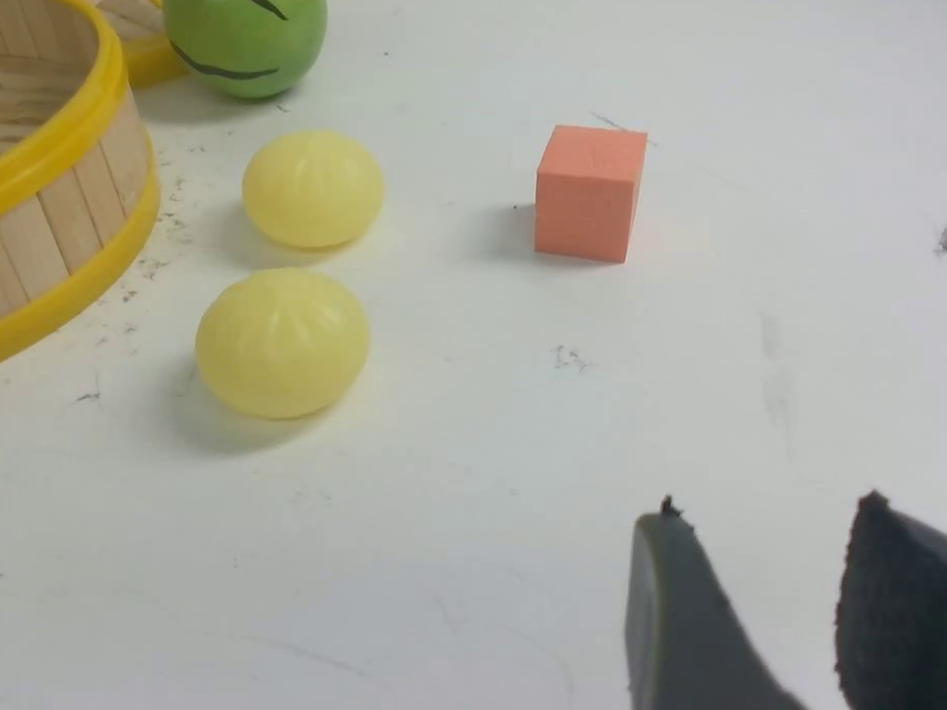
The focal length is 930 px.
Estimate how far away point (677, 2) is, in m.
0.49
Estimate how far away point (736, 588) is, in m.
0.25
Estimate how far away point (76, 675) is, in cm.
24.3
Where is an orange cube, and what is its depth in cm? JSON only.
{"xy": [589, 172], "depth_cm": 32.7}
